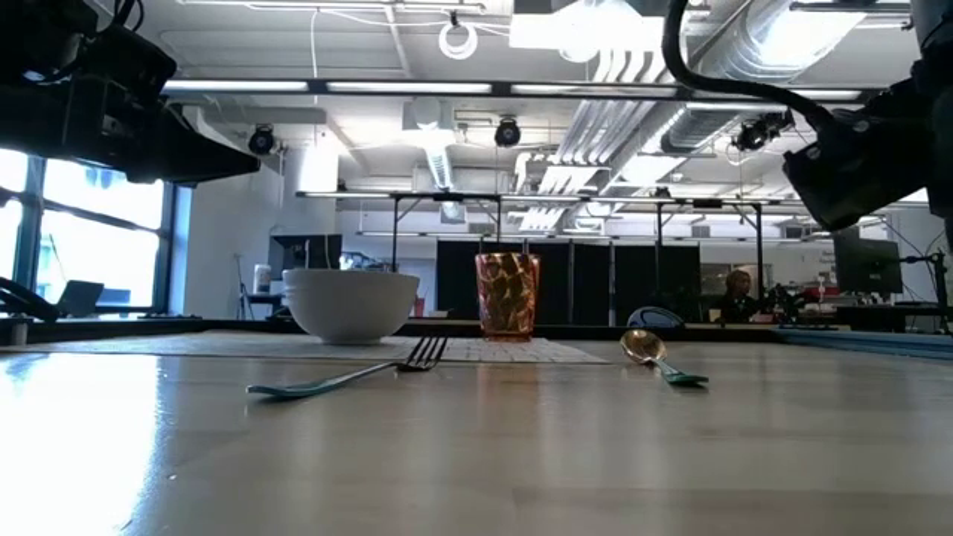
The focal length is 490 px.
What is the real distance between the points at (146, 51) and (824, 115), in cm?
45.5
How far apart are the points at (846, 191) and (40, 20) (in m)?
0.551
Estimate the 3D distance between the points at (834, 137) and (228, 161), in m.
0.414
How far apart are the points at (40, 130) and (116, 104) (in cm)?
5.8
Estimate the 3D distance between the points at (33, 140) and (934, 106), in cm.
53.2
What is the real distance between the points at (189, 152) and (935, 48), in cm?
46.8
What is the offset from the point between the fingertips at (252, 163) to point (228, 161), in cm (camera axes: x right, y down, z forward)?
-1.4, 0.2, -1.3
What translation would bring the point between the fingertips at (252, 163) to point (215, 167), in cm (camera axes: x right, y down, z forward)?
-2.3, 0.7, -1.7
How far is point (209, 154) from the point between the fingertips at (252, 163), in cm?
3.3
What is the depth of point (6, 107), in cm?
36.2
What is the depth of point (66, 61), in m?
0.397
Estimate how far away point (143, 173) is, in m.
0.373
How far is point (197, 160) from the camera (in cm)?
39.8
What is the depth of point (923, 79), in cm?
20.4
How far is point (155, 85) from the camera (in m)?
0.421
